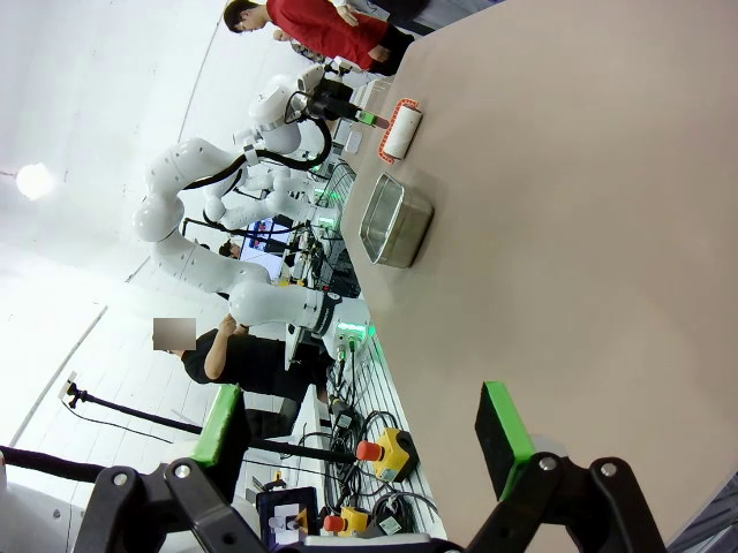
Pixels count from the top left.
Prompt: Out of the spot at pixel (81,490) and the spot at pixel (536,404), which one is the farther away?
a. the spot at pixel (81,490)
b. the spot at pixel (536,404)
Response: a

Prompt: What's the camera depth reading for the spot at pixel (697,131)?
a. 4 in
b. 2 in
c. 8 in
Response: c

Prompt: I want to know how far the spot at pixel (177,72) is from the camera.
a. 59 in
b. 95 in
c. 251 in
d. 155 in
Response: d

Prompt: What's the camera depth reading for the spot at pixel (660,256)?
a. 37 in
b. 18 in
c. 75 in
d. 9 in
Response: d

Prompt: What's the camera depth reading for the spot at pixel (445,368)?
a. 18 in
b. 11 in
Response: a

